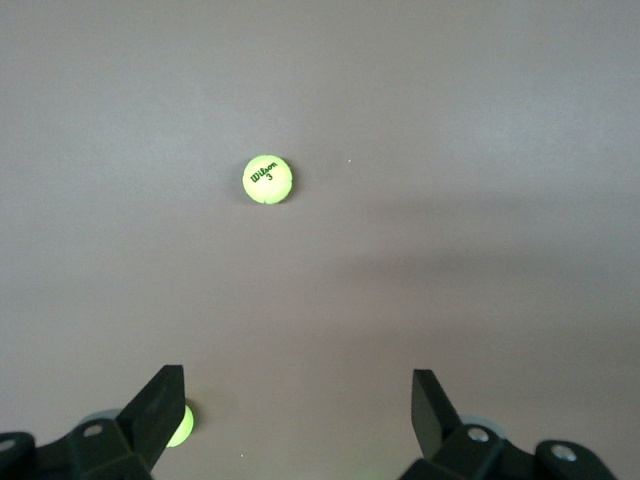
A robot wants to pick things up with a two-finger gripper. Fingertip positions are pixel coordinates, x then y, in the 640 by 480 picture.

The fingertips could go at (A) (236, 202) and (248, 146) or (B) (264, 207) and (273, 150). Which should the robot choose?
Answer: B

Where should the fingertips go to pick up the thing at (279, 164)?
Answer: [[263, 148], [273, 210]]

